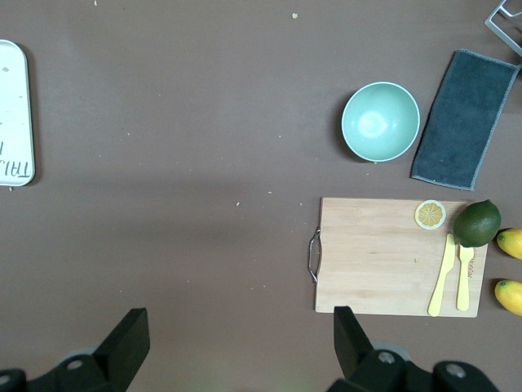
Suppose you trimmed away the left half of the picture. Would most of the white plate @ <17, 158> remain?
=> no
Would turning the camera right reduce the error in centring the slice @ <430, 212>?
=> yes
